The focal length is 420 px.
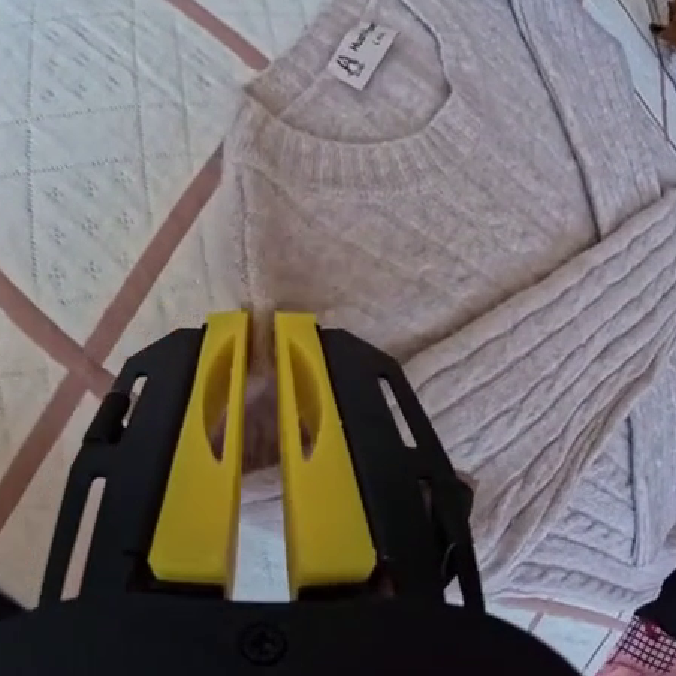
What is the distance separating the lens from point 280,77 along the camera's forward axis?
18.1 centimetres

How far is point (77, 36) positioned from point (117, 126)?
5.7 cm

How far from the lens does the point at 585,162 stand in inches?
11.04

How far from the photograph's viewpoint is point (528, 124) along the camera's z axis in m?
0.255

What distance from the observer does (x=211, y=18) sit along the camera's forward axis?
16.7 centimetres

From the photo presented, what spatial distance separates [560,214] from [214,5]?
246mm

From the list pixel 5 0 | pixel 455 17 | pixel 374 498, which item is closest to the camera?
pixel 374 498

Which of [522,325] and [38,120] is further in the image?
[522,325]

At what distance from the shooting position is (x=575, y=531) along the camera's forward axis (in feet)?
0.880

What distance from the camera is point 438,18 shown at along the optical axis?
0.751ft

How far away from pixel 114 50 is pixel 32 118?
0.169 ft

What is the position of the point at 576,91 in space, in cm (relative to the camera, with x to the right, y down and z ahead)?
(20.8, -19.6, 28.9)

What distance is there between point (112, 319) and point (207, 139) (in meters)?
0.089

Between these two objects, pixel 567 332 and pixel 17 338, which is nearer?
pixel 17 338

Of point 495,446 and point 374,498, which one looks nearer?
point 374,498

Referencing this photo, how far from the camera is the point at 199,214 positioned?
0.165 meters

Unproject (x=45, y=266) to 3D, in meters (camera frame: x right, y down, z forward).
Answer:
(-0.115, -0.028, 0.137)

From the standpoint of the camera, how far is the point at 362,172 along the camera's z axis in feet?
0.633

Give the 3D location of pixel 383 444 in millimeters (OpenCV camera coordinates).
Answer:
(10, 22, 86)

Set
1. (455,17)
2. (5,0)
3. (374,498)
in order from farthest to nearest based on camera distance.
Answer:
(455,17) > (5,0) > (374,498)

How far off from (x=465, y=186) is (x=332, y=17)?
0.121 meters

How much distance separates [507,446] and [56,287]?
0.781ft

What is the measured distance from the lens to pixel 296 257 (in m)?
0.179
